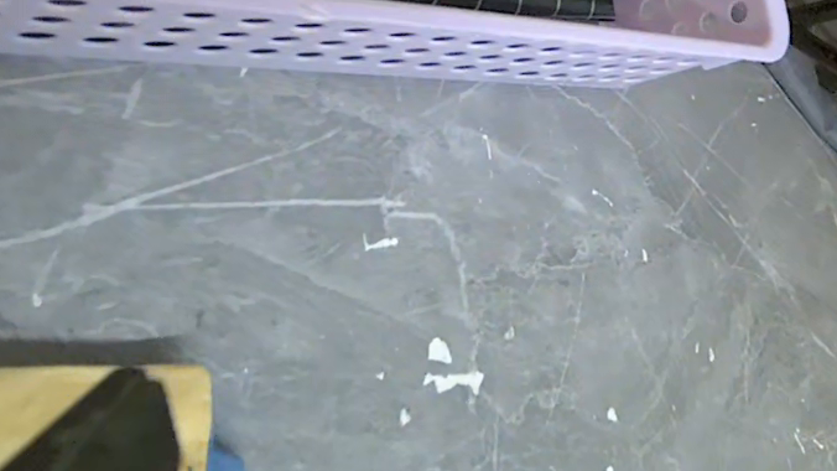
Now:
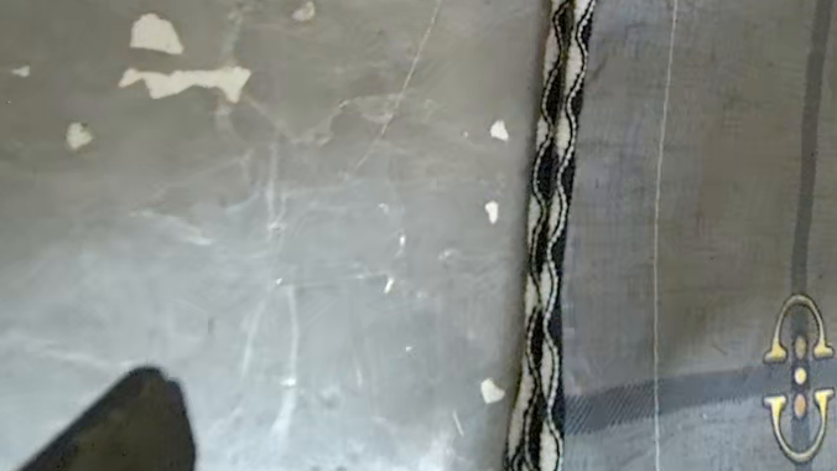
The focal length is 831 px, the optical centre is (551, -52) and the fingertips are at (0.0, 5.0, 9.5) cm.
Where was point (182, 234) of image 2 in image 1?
out of view
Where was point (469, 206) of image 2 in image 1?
[598, 469]
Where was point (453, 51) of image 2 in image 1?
[585, 358]
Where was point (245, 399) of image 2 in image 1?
out of view
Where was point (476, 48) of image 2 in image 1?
[597, 356]
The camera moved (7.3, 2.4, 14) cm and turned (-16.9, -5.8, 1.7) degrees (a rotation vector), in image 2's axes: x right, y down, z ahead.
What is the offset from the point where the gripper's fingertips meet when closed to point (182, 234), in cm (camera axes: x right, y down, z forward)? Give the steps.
In image 1: out of view, so can't triangulate
Depth by eye ≈ 16.3 cm
Right of the camera ≈ -7.3 cm
Down from the camera ≈ 5.3 cm
From the fingertips = (right, down, depth) − fingertips = (-7.3, 5.3, 16.3) − (0.0, 5.0, 9.5) = (-7.3, 0.3, 6.8) cm
Is that point where the fingertips would close? no
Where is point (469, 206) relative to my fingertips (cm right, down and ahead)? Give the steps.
In image 1: (598, 469)
Lens distortion: small
With the camera's turn undone = (598, 469) rotated by (16.9, 5.8, -1.7) degrees = (683, 175)
Parallax in x = 683 − 469 = 214 px
Pixels from centre = 683 − 551 = 132 px
Depth = (focal length × move right − pixels from centre × move ahead) ÷ parallax = (831 × 7.3 − 132 × 14) ÷ 214 = (6066.3 − 1848) ÷ 214 = 4218.3 ÷ 214 = 19.7 cm
Right of the camera ≈ -1.9 cm
Down from the camera ≈ 5.7 cm
From the fingertips = (right, down, depth) − fingertips = (-1.9, 5.7, 19.7) − (0.0, 5.0, 9.5) = (-1.9, 0.7, 10.2) cm
Is that point where the fingertips would close? no
